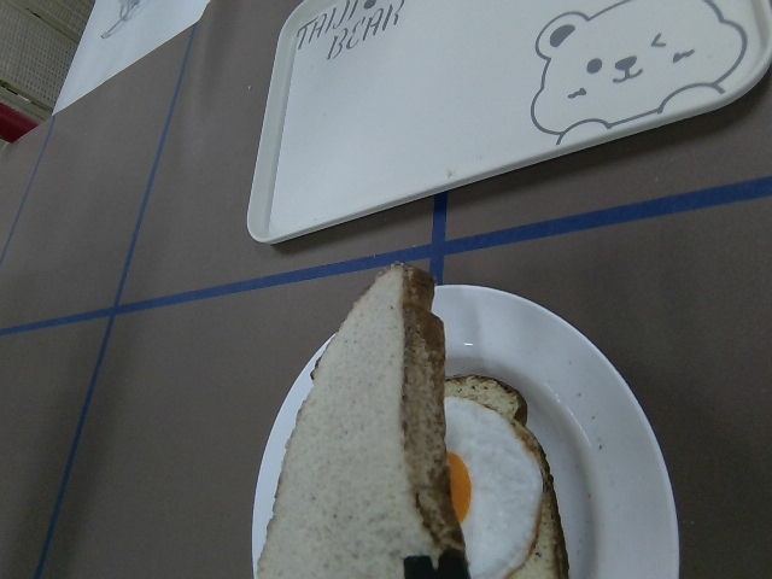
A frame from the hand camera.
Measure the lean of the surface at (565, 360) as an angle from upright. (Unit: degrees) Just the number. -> 72
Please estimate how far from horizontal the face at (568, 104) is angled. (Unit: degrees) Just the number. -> 1
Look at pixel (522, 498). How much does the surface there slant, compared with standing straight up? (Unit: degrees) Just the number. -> 74
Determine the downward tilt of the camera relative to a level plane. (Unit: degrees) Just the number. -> 47
